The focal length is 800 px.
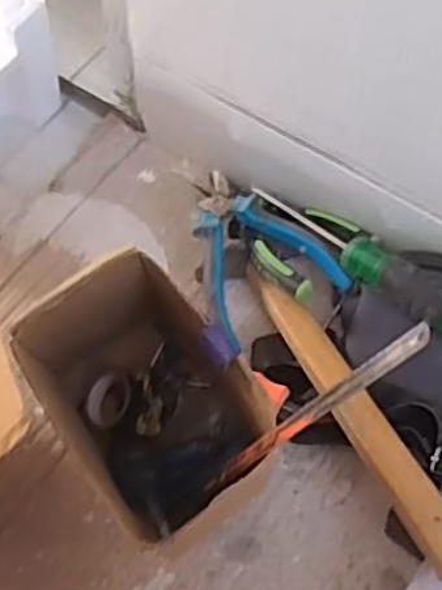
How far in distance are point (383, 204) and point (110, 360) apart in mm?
249

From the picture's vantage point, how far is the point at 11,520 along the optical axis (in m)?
0.570

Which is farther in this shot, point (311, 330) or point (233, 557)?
point (311, 330)

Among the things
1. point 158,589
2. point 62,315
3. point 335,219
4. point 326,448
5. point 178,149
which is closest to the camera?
point 62,315

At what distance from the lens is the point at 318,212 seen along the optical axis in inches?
27.06

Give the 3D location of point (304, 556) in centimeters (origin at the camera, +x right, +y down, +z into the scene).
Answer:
(6.2, 19.3, 57.6)

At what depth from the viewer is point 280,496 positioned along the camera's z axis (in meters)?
0.597

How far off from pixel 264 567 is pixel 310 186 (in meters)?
0.312

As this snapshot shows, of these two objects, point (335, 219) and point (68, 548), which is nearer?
point (68, 548)

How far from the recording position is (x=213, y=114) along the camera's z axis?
69.4 centimetres

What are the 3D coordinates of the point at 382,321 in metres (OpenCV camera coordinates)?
(0.123, 0.021, 0.619)

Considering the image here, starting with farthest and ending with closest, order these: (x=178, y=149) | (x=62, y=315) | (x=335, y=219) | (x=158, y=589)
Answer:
(x=178, y=149) → (x=335, y=219) → (x=158, y=589) → (x=62, y=315)

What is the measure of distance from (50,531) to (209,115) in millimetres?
368

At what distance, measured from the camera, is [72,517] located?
1.894 feet

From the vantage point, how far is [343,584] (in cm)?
56.6

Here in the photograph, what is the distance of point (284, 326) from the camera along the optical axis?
2.095ft

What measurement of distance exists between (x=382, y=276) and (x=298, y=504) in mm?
184

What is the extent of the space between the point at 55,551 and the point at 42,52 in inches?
16.81

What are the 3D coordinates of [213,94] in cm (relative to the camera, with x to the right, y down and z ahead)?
(-0.7, -16.1, 67.6)

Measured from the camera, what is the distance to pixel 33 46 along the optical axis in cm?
70.0

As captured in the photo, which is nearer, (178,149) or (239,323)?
(239,323)

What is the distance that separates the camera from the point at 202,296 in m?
0.672

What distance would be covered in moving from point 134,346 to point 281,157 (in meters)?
0.199
